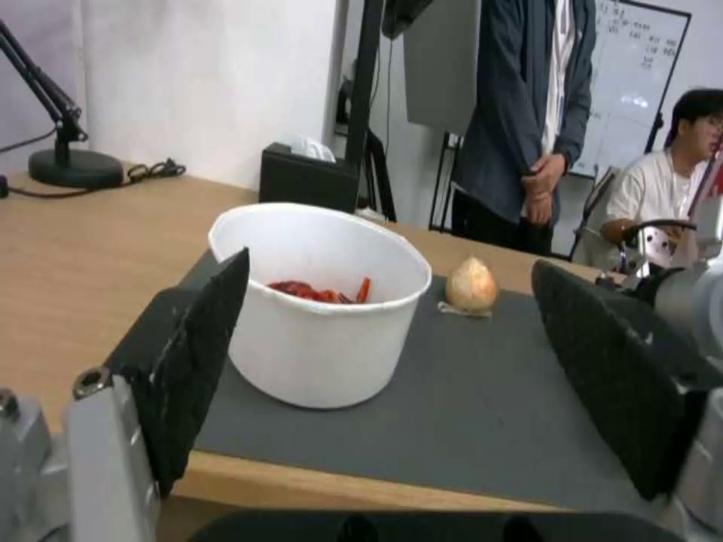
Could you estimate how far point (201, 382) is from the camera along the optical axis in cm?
9.5

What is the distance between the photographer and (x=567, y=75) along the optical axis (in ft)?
4.078

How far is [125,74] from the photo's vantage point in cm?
80.4

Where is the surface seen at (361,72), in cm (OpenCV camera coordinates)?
(0.2, -38.9, 94.3)

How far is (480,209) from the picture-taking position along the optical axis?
4.083 feet

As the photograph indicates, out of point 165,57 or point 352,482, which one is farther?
point 165,57

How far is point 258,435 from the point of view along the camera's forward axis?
0.303 m

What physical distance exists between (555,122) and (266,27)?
37.41 inches

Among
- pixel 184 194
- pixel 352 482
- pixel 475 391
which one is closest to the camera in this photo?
pixel 352 482

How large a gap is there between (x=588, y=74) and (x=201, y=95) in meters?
1.289

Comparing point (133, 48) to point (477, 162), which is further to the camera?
point (477, 162)

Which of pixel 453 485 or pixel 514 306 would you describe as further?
pixel 514 306

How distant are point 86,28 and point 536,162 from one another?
121.6 cm

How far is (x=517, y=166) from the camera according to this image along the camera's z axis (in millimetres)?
1179

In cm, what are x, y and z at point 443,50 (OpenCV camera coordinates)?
(40.5, -82.7, 180.5)

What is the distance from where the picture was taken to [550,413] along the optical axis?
0.404 metres

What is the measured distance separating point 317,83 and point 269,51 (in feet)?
0.372

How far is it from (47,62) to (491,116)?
3.790ft

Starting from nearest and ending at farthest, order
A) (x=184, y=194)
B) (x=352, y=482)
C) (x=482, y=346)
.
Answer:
1. (x=352, y=482)
2. (x=482, y=346)
3. (x=184, y=194)

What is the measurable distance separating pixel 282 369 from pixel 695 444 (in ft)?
0.913

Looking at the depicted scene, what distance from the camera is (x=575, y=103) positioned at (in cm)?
125.3

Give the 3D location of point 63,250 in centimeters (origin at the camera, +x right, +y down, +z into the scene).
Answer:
(-38.6, -2.3, 47.2)

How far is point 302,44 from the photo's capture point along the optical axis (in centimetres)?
80.3
